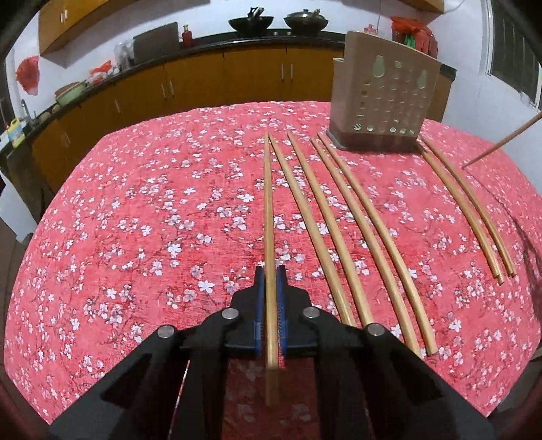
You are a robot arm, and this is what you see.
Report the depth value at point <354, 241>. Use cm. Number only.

14.8

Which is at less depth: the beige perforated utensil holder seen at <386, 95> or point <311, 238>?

point <311, 238>

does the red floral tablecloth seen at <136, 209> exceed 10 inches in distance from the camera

No.

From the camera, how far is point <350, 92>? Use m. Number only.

0.179

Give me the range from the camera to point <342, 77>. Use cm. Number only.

18.1

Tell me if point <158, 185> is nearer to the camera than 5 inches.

No.

